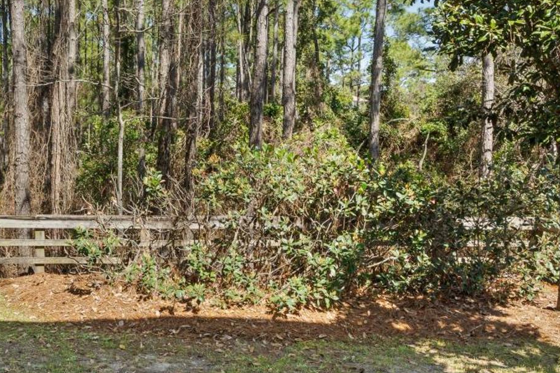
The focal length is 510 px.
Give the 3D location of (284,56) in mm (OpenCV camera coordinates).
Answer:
(15, -3096, 12318)

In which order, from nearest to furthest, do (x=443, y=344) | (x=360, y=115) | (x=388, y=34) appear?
1. (x=443, y=344)
2. (x=360, y=115)
3. (x=388, y=34)

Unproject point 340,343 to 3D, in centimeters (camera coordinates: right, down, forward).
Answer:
(51, 151, 542)

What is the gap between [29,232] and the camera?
6.62m

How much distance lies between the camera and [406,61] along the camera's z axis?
862 inches

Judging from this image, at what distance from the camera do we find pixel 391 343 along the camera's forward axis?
5.53 metres

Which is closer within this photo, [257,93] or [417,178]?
[417,178]

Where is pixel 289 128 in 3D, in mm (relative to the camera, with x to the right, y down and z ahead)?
(111, -1235, 11068)

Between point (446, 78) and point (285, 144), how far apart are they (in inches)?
381

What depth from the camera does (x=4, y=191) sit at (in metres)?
7.39

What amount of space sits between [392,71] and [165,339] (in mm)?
16649

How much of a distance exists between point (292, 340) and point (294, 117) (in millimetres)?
7814

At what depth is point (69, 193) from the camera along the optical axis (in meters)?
7.65

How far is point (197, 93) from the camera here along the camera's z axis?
6.72 meters

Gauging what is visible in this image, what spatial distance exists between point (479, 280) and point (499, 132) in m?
1.87

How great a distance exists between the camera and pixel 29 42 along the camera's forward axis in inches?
317

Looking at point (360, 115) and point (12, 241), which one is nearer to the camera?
point (12, 241)

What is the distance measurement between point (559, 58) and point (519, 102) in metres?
0.57

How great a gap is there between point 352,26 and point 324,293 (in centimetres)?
1995

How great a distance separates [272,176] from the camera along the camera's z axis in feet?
20.0

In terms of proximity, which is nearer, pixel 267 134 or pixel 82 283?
pixel 82 283

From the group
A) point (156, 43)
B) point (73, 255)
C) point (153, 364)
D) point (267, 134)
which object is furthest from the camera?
point (267, 134)

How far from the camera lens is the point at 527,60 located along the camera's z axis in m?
6.48
